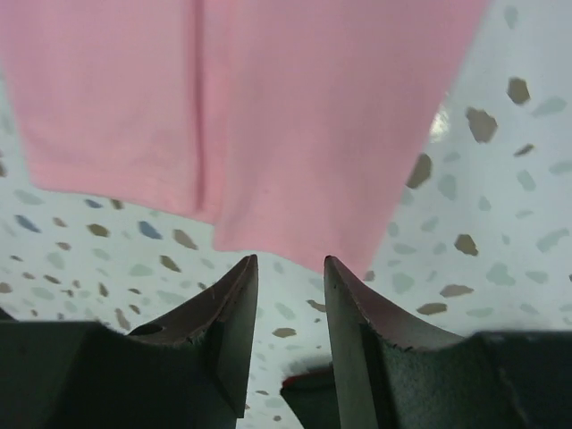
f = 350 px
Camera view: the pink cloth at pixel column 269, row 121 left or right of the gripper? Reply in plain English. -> Measured against the claw, the pink cloth at pixel column 269, row 121 lies left.
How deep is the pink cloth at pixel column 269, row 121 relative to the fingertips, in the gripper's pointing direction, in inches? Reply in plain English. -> In the gripper's forward direction, the gap from the tips to the pink cloth at pixel column 269, row 121 measures 3.2 inches.
